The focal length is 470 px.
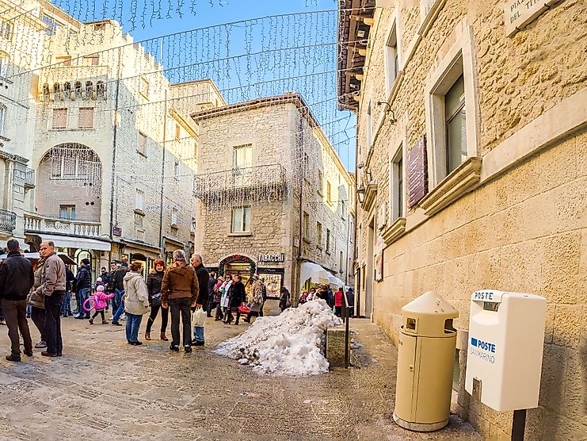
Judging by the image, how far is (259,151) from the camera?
25111 millimetres

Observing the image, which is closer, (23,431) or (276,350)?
(23,431)

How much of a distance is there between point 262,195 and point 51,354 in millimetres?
17849

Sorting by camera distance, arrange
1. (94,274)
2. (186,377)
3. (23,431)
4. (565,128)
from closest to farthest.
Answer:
(565,128), (23,431), (186,377), (94,274)

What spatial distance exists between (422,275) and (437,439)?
3.07 metres

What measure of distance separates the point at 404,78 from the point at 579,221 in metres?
6.54

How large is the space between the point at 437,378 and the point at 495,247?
1.21m

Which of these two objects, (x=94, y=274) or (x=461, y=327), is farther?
(x=94, y=274)

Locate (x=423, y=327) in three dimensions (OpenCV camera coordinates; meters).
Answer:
(1.11, 0.92, 4.11)

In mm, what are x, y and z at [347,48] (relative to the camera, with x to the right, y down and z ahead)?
(1823, -5821, 16177)

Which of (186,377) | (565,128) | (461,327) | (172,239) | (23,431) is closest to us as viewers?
(565,128)

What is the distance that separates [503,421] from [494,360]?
91 cm

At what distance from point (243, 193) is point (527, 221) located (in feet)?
71.6

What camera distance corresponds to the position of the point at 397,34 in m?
9.64

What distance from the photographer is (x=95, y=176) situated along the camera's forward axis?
2750 cm

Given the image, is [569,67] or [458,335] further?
[458,335]

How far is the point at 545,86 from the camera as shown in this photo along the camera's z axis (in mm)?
3490

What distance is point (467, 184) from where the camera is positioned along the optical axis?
15.3 ft

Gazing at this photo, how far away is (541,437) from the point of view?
3.14 metres

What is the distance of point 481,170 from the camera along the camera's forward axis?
4.46 meters

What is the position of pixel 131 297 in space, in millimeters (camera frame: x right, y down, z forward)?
(-2985, 1405, 8627)

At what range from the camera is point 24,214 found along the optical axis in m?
23.7

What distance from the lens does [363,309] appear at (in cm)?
1745
